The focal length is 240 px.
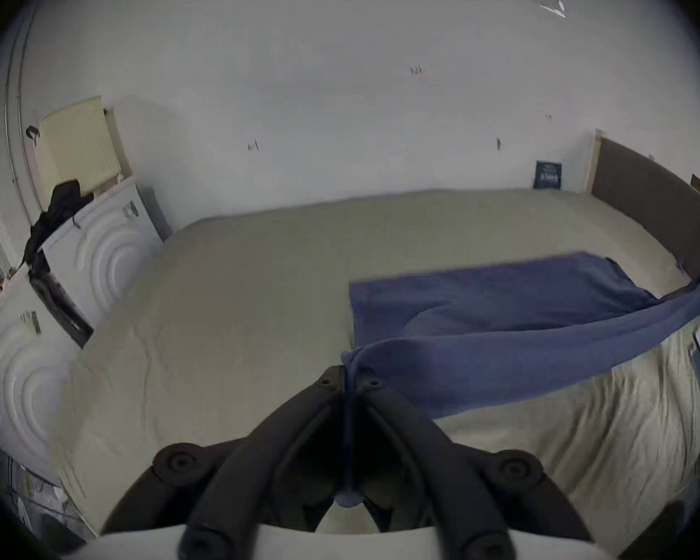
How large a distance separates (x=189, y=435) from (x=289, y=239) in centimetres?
52.7

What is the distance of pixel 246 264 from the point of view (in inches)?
22.37

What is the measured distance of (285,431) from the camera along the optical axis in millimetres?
63

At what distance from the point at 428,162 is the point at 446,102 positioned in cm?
24.2

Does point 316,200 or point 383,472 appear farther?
point 316,200

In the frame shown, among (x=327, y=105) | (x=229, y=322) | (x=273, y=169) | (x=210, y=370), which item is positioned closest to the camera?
(x=210, y=370)

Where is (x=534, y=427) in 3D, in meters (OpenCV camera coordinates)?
(0.235, 0.192, 0.202)

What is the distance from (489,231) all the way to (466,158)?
414mm

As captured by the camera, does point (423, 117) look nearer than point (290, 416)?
No

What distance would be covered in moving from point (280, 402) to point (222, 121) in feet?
3.125

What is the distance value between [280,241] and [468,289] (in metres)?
0.490

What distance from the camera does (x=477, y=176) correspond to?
0.807 metres

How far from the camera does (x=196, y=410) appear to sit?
28.1cm

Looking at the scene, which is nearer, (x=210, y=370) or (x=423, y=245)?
(x=210, y=370)

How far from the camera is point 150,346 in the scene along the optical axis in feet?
1.252

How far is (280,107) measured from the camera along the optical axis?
0.668 meters

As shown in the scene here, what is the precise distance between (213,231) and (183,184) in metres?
0.355

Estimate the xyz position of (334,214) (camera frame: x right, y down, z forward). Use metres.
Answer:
(-0.050, -0.207, 0.730)

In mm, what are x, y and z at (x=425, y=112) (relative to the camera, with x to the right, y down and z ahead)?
(268, -589, 669)

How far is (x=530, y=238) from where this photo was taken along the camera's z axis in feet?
1.632

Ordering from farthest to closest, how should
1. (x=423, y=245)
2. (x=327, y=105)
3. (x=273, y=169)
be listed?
(x=273, y=169) → (x=327, y=105) → (x=423, y=245)

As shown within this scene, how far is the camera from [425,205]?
2.314 feet

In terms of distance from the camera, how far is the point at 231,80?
58.0cm
